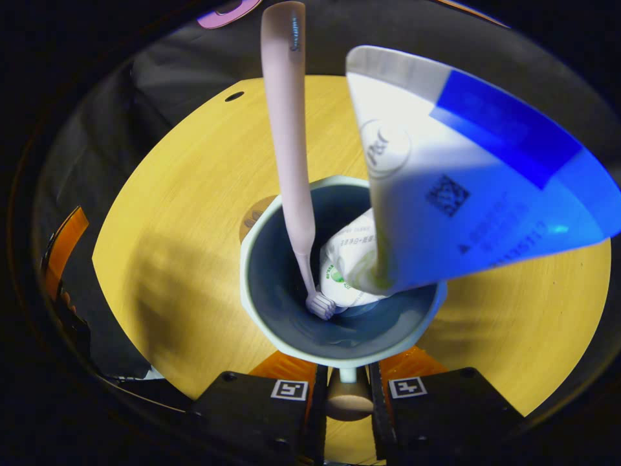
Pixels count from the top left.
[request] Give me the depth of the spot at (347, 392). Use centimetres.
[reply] 6.3 centimetres
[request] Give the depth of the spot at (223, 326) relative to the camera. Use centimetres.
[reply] 20.7 centimetres
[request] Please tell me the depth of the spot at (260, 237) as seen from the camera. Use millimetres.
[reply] 94 millimetres
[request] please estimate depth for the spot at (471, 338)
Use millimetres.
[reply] 137 millimetres
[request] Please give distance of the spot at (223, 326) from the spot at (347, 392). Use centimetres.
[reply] 19.1 centimetres
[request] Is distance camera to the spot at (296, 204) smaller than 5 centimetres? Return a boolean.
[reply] False
